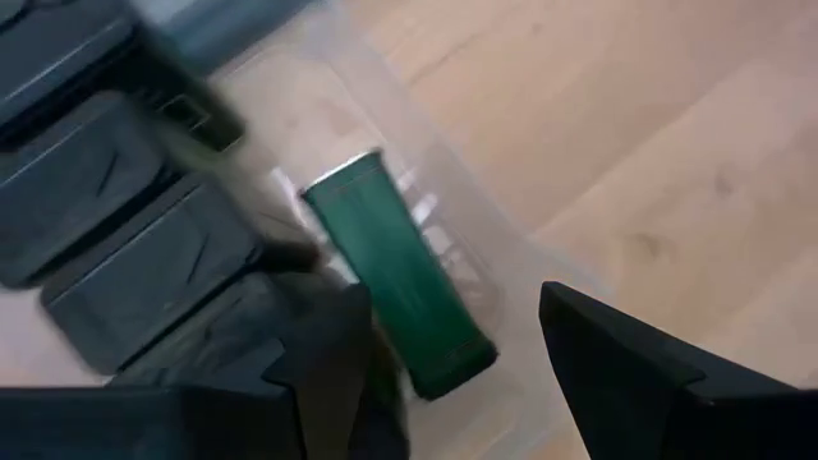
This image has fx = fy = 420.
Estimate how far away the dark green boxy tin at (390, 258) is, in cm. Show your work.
Physical span ~ 8.2 cm
Opposite edges: (337, 167), (463, 383)
Span in pixels = sqrt((463 - 337)**2 + (383 - 167)**2) = 250 px
Depth = focal length * physical span / span in pixels = 420 * 8.2 / 250 = 13.8 cm
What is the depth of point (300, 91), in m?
0.20
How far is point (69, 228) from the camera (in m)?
0.11
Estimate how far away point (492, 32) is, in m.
0.21
